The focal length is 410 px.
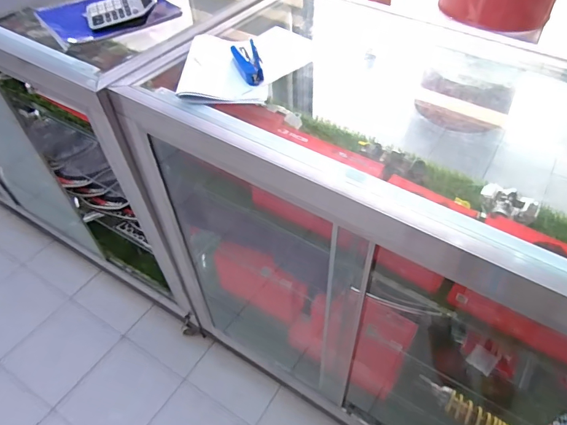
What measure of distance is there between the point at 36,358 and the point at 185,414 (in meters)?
0.633

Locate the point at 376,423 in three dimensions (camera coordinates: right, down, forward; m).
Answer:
(0.273, 0.616, 1.182)

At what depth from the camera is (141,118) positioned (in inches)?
31.59

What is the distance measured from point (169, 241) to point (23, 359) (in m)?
0.974

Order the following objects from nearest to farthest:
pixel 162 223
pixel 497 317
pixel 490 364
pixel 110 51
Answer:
pixel 497 317
pixel 490 364
pixel 162 223
pixel 110 51

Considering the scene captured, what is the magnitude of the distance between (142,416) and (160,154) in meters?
1.054

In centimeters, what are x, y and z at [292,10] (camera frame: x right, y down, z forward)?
(2.8, -55.8, 113.4)

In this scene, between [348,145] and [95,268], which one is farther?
[95,268]

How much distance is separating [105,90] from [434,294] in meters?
0.691

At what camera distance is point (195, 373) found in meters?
1.538

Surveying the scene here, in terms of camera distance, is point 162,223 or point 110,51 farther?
point 110,51

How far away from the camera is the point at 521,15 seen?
6.462 feet

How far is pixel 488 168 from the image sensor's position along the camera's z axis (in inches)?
93.97

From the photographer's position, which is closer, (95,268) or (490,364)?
(490,364)

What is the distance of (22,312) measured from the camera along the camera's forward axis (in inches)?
71.30

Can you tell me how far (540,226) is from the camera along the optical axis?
29.47 inches

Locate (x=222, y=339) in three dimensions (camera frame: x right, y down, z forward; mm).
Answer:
(-225, 476, 1561)

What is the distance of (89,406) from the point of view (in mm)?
1511

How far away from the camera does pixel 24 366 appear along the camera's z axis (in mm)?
1624

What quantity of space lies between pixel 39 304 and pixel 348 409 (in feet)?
4.528

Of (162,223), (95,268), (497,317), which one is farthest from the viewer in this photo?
(95,268)

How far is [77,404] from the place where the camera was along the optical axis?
4.973 ft

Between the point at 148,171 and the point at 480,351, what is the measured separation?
31.33 inches
